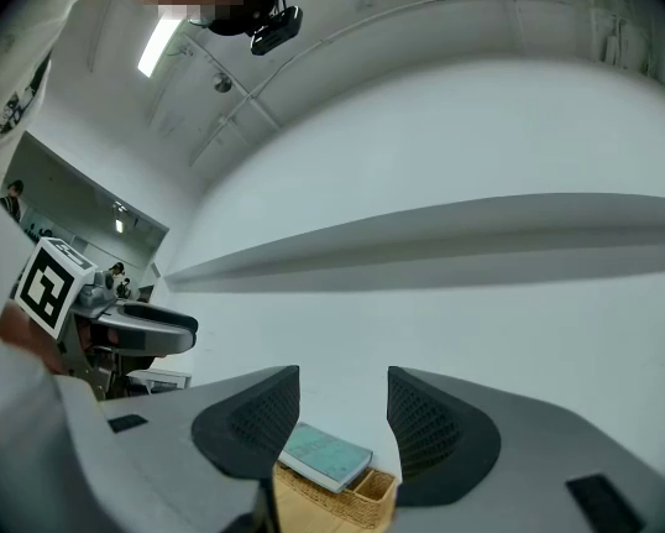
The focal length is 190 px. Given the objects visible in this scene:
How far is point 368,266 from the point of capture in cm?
61.1

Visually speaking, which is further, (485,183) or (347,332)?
(347,332)

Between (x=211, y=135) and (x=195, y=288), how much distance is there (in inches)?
75.73

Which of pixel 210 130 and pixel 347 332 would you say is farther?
pixel 210 130

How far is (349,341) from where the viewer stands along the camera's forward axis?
0.534 metres

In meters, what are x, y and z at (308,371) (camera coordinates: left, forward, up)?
(0.082, 0.561, -0.344)

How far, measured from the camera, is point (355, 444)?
38.0 centimetres

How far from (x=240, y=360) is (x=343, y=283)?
0.608m

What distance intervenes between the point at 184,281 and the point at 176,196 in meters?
1.482

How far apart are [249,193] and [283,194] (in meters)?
0.487

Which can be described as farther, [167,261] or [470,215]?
[167,261]

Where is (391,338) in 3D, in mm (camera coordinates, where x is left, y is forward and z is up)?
(-159, 473, -195)

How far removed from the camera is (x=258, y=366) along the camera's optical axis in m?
0.687

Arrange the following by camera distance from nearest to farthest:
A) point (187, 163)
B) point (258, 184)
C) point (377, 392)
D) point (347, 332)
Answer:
point (377, 392) < point (347, 332) < point (258, 184) < point (187, 163)

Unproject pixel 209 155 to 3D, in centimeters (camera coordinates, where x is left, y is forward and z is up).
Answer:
(171.9, 216.1, 156.0)

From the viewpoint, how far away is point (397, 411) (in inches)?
3.58

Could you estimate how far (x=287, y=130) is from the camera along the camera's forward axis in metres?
1.482

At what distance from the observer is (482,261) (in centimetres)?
41.9

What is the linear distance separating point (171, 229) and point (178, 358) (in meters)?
1.926

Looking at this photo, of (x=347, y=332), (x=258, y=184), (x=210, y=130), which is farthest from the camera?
(x=210, y=130)

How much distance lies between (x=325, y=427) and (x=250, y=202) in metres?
1.164

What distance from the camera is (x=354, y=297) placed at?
591mm

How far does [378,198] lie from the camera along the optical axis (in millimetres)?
500
